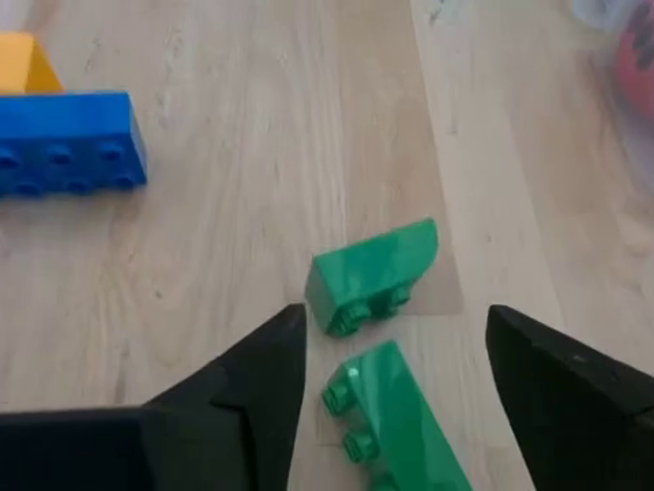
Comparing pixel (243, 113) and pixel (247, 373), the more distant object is pixel (243, 113).
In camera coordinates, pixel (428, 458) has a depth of 125 mm.
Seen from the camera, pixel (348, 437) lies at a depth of 142 mm.
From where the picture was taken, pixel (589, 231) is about 211 mm away.
